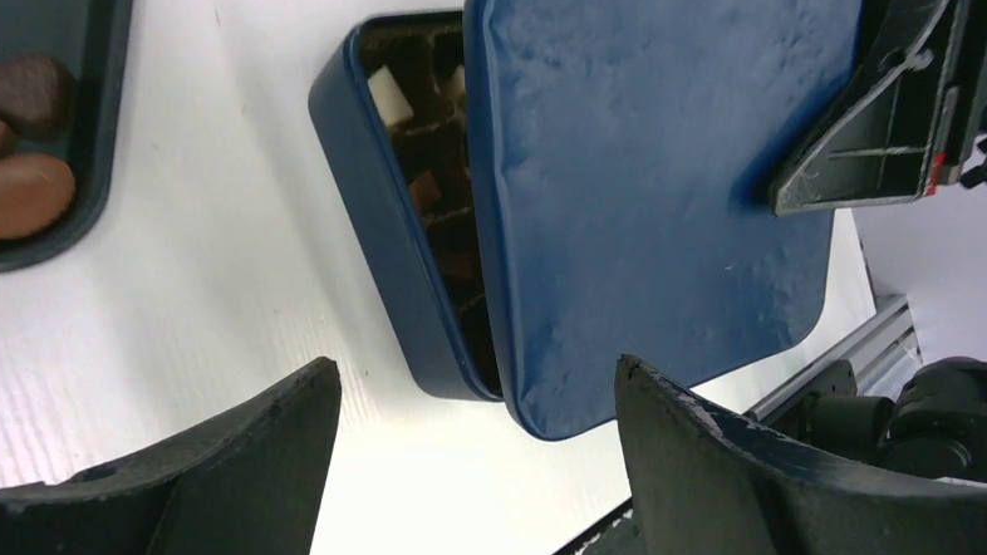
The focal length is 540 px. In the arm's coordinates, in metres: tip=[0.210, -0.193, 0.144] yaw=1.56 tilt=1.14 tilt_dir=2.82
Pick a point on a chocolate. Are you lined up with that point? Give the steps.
Chocolate: pixel (14, 197)
Going straight down, the gripper lands at: (324, 379)
Offset right in the picture: about -0.120 m
Offset up in the picture: about 0.063 m
Picture right, in the arm's axes = (cos(yaw), sin(yaw)) = (cos(1.56), sin(1.56)) = (0.011, 1.000)
Picture up, in the arm's axes = (-sin(yaw), cos(yaw)) = (-1.000, 0.011)
Move = offset right * picture right + offset up * picture up = -0.120 * (0.011, 1.000) + 0.063 * (-1.000, 0.011) = (-0.064, -0.119) m
Goal = tip + move = (0.210, -0.193) + (-0.064, -0.119) = (0.146, -0.312) m
Distance to move = sqrt((-0.064)^2 + (-0.119)^2) = 0.135 m
Lined up (within 0.02 m)? 0.135 >= 0.02, so no
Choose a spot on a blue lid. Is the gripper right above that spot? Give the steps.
Blue lid: pixel (646, 97)
Going straight down, the gripper lands at: (324, 379)
Offset right in the picture: about 0.075 m
Offset up in the picture: about 0.102 m
Picture right, in the arm's axes = (cos(yaw), sin(yaw)) = (cos(1.56), sin(1.56)) = (0.011, 1.000)
Picture up, in the arm's axes = (-sin(yaw), cos(yaw)) = (-1.000, 0.011)
Move = offset right * picture right + offset up * picture up = 0.075 * (0.011, 1.000) + 0.102 * (-1.000, 0.011) = (-0.101, 0.076) m
Goal = tip + move = (0.210, -0.193) + (-0.101, 0.076) = (0.109, -0.117) m
Distance to move = sqrt((-0.101)^2 + 0.076^2) = 0.126 m
Lined up (within 0.02 m)? 0.126 >= 0.02, so no
